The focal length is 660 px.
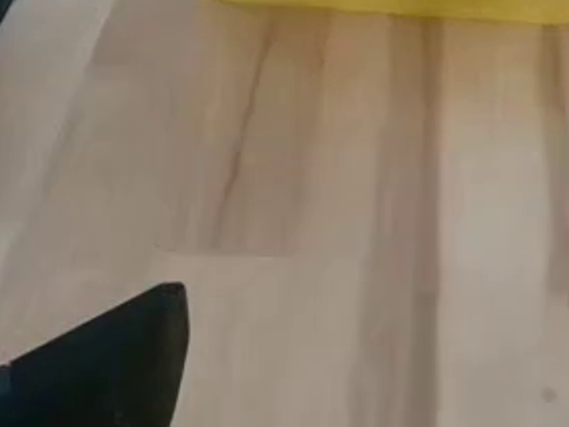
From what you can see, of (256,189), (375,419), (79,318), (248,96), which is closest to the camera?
(375,419)

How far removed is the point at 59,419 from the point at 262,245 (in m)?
0.15

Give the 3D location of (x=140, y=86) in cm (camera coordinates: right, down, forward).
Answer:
(-5.5, -4.9, 25.7)

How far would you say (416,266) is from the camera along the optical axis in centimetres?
20.8

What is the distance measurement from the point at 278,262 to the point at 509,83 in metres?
0.12

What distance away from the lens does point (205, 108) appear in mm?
250

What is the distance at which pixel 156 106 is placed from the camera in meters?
0.25

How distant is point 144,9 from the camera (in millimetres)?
282

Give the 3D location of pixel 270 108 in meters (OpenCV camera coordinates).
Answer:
(-0.005, -0.040, 0.248)

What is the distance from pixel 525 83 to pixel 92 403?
0.22m

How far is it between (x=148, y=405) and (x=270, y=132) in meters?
0.16

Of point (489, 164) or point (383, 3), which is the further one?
point (383, 3)

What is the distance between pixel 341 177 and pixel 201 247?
2.11 inches

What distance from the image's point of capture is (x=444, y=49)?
10.16 inches

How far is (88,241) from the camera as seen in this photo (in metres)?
0.22

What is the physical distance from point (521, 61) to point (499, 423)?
0.14m

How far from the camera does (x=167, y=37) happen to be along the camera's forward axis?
0.27 m

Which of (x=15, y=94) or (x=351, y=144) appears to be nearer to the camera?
(x=351, y=144)

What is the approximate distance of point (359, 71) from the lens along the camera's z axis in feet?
0.83

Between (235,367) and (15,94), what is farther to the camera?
(15,94)

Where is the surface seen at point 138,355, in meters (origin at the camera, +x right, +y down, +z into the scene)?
(-0.019, 0.019, 0.089)

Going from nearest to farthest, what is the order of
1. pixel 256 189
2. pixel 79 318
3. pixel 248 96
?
pixel 79 318
pixel 256 189
pixel 248 96

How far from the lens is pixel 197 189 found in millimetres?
230
